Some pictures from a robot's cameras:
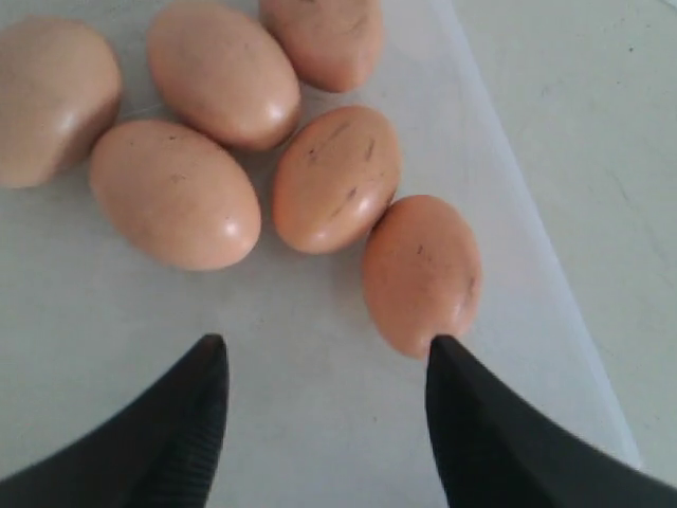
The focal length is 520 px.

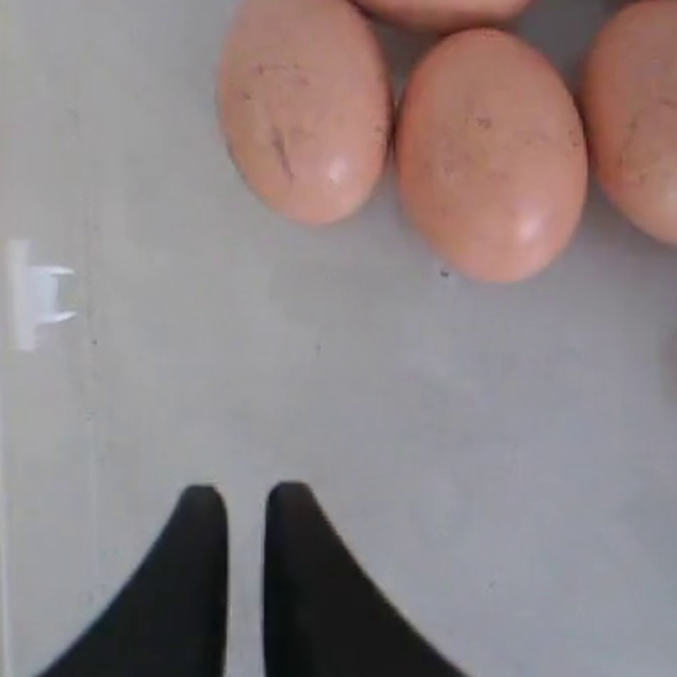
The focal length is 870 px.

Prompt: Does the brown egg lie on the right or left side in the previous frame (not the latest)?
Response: left

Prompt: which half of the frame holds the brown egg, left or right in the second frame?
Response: right

